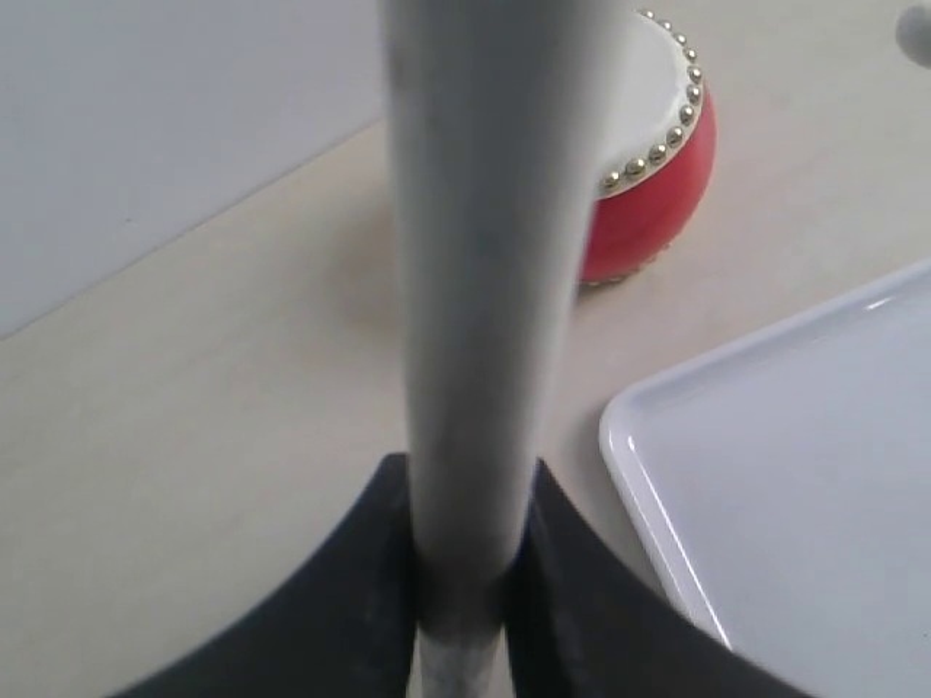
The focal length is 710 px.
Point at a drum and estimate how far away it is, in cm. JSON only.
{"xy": [664, 134], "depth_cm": 33.4}
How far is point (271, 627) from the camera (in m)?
0.069
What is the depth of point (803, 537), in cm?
34.1
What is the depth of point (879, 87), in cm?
43.4
